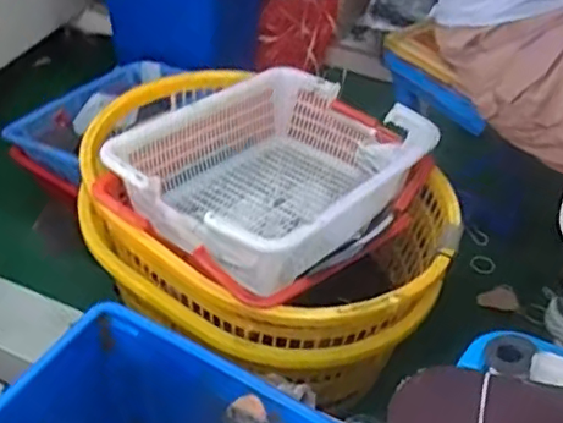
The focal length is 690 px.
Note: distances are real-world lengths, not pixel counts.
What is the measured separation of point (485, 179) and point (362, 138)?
15.59 inches

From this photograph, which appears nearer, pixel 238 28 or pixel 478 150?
pixel 478 150

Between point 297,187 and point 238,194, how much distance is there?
0.327ft

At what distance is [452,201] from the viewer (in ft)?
3.362

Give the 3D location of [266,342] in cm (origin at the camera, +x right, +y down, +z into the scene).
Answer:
(-2.0, 18.1, 95.4)

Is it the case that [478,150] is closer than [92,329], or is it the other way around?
[92,329]

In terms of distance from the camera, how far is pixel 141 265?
1.022 metres

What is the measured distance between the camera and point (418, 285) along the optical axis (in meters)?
0.929

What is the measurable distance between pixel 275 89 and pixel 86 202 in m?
0.395

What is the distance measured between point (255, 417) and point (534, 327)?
81.2 cm

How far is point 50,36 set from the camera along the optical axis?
1.765 metres

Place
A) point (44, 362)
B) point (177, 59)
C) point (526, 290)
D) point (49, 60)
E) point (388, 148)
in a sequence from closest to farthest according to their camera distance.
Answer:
point (44, 362) < point (388, 148) < point (526, 290) < point (177, 59) < point (49, 60)

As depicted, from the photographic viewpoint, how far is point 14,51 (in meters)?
1.607

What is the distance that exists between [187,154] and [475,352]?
0.553 m

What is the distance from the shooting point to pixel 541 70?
0.938 m

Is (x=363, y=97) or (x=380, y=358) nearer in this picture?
(x=380, y=358)

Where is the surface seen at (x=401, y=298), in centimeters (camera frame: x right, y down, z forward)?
(15.8, 11.6, 91.5)

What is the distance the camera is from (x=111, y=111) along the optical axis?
1.140 m

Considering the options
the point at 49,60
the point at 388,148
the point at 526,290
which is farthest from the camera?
the point at 49,60

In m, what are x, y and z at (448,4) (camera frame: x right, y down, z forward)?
(0.250, -0.310, 1.035)

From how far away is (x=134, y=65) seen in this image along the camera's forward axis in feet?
5.349

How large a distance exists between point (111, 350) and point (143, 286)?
21.6cm

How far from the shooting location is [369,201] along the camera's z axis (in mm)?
1104
